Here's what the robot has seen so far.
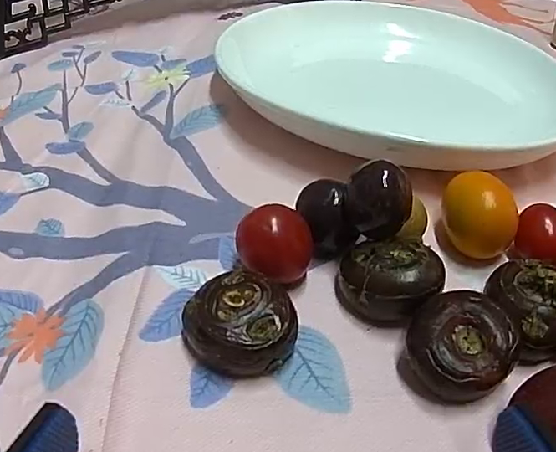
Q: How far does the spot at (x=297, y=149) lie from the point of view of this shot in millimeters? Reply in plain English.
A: 289 mm.
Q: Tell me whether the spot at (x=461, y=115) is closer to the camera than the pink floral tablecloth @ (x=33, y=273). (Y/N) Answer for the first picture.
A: N.
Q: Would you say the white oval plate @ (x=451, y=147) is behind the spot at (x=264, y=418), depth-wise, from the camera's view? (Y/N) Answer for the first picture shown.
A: Y.
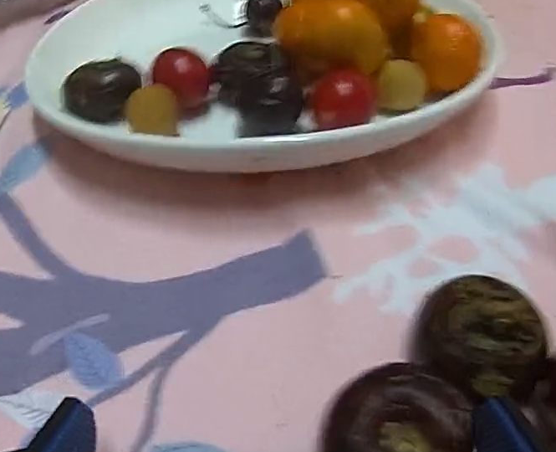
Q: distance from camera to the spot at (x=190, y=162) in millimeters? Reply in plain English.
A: 186 mm.
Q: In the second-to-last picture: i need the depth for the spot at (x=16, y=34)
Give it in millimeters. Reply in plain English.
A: 425 mm, roughly.
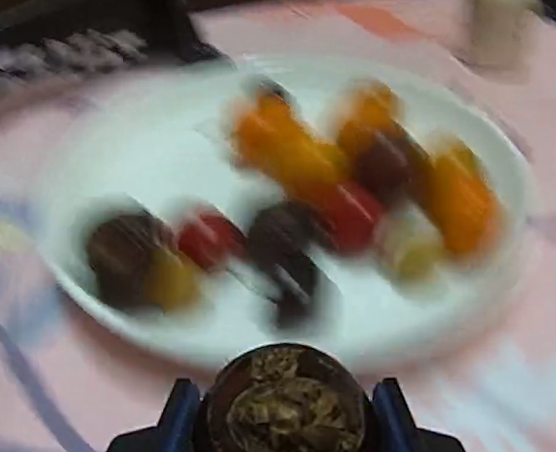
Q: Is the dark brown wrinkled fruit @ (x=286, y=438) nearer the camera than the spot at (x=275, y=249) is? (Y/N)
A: Y.
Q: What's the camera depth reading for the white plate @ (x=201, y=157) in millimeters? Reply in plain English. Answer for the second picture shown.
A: Approximately 181 mm.
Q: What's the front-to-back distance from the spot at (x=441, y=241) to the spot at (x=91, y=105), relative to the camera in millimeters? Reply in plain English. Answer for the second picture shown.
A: Close to 42 mm.
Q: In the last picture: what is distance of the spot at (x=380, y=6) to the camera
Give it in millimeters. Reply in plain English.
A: Roughly 578 mm from the viewpoint.
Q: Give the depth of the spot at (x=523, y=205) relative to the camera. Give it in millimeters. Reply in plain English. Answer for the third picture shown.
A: The camera is 233 mm from the spot at (x=523, y=205).
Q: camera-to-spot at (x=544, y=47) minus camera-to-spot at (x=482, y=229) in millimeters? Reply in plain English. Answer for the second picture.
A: Around 114 mm deeper.
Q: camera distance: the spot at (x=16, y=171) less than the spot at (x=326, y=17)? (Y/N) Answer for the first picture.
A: Y.
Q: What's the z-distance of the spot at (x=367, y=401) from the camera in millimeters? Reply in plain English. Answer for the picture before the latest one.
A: I'd say 122 mm.
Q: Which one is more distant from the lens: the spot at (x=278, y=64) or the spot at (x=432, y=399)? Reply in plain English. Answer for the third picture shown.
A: My answer is the spot at (x=278, y=64).
